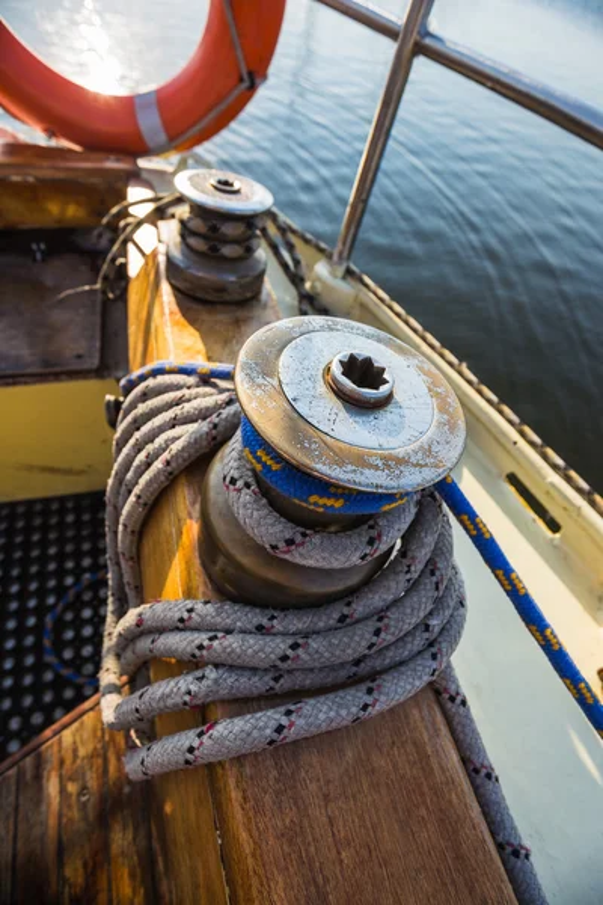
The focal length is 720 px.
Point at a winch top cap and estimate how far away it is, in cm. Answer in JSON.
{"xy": [350, 404], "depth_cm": 35.4}
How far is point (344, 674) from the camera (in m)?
0.41
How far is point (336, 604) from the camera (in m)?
0.41
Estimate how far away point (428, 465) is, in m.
0.34
